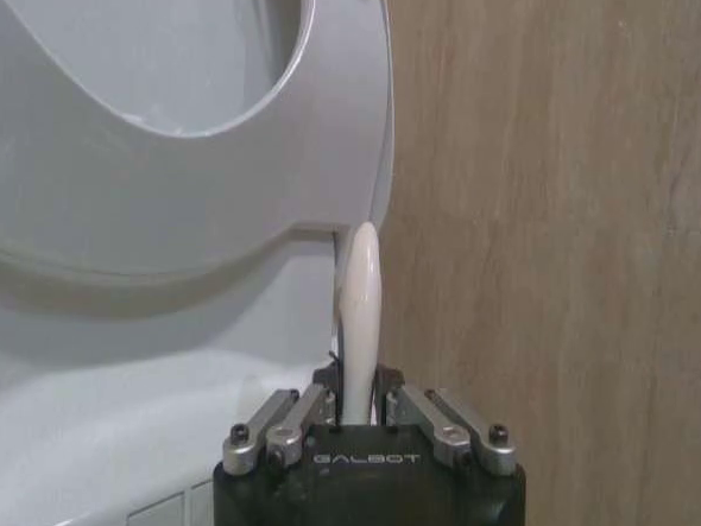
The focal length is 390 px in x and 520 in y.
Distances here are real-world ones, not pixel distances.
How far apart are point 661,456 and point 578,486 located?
0.086 metres

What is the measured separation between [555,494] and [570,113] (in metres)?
0.336

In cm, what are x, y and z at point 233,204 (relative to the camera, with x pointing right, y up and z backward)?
(-6.1, 2.3, -19.9)

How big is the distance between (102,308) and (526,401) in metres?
0.465

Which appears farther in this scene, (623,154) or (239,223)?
(623,154)

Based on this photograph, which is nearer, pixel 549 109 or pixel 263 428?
pixel 263 428

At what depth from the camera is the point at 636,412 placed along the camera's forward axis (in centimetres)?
40.9

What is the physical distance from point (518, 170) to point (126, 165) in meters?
0.449

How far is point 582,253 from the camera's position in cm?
44.1

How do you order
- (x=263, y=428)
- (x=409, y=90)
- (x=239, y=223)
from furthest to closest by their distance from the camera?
(x=409, y=90), (x=239, y=223), (x=263, y=428)

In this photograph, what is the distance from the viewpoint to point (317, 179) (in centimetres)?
22.9

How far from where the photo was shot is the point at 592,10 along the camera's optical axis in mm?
434

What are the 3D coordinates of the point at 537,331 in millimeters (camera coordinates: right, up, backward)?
(226, -63, -473)

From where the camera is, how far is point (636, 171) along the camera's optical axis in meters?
0.409

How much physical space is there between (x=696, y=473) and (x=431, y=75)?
1.506 feet

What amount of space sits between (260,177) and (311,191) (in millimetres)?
35

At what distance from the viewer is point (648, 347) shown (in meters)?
0.403

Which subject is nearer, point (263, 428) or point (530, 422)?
point (263, 428)

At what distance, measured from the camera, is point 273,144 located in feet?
0.669

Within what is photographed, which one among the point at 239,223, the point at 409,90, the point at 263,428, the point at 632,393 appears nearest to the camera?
the point at 263,428

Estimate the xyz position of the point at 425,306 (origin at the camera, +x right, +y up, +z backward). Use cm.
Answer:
(11.0, -4.9, -57.4)

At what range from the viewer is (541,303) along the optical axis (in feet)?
1.544

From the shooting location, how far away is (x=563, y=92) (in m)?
0.453
